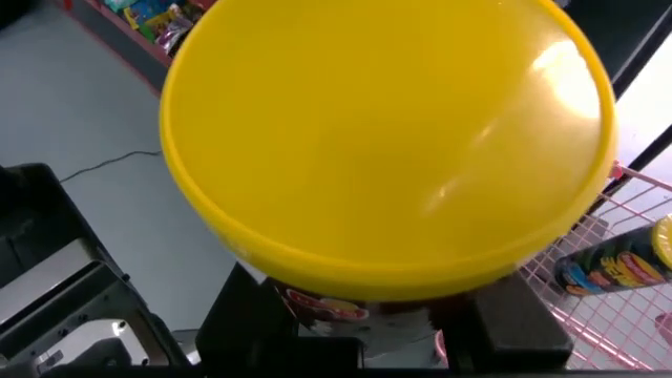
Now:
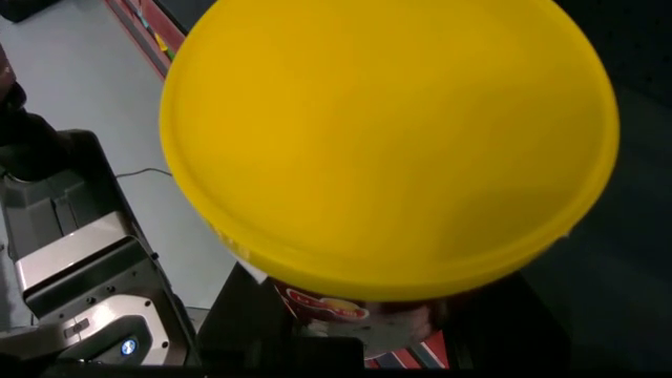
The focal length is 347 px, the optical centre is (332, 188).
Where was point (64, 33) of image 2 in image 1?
[30, 46]
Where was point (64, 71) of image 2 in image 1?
[36, 80]
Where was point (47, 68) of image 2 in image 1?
[18, 79]
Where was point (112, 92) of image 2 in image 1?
[88, 92]
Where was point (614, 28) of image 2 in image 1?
out of view
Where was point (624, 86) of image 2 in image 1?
out of view
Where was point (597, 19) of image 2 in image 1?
out of view
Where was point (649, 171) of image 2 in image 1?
out of view
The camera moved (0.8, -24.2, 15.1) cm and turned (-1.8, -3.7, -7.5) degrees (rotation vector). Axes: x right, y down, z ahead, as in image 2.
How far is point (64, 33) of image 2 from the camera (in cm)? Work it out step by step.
Match in image 1: (30, 46)
Lens distortion: small
With the camera's turn undone = (30, 46) rotated by (1.8, 3.7, 7.5) degrees = (84, 5)
Parallax in y = 5 - 33 = -28 px
Pixels from centre = 5 - 188 = -183 px
Depth = (focal length · move down - pixels from centre · move ahead) / parallax = (347 · (-24.2) - (-183) · 15.1) / (-28) = (-8397.4 - (-2763.3)) / (-28) = -5634.1 / (-28) = 201.2 cm
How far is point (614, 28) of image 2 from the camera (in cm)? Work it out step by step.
Match in image 1: out of view, so can't triangulate
Depth by eye ≈ 31.3 cm
